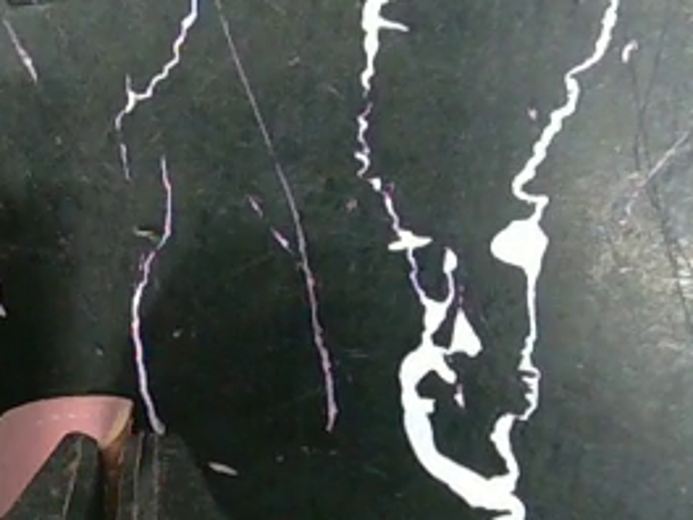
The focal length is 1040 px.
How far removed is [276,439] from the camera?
160 millimetres

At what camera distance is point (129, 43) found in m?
0.145

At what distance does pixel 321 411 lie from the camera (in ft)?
0.518

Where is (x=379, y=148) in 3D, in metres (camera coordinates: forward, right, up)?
(0.146, 0.004, 0.015)

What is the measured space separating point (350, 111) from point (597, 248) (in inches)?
1.50

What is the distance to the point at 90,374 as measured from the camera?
16.0 cm

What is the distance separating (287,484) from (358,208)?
4.6 centimetres

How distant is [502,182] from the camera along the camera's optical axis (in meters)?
0.146

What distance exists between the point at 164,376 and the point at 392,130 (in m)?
0.051

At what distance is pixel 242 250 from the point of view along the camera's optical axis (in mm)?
152

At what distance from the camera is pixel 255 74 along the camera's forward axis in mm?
145

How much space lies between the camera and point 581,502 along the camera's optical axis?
15.8 cm

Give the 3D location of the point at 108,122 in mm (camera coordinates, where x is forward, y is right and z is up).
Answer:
(149, -35, 20)

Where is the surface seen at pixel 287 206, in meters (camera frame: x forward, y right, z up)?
(0.150, -0.009, 0.008)

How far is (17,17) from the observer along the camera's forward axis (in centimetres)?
14.6

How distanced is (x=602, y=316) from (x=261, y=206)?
1.95 inches

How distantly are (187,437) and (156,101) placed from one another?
0.173 ft

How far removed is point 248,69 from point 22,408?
0.219 feet
